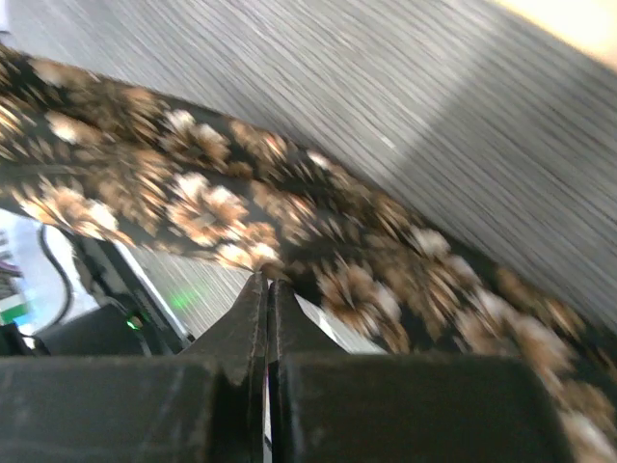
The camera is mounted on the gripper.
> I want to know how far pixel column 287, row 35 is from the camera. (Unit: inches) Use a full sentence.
Seen from the camera, pixel column 287, row 35 lies at a depth of 5.2 in.
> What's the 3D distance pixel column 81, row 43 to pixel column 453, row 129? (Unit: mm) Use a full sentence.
From pixel column 81, row 43 to pixel column 453, row 129 it is 217 mm.
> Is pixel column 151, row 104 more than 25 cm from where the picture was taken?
nope
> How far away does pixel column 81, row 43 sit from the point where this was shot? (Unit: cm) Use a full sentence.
The camera sees pixel column 81, row 43 at a depth of 22.5 cm.
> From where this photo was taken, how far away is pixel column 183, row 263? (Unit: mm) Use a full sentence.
Seen from the camera, pixel column 183, row 263 lies at a depth of 229 mm.
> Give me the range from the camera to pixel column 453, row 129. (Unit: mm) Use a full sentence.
The distance from the camera to pixel column 453, row 129 is 109 mm.
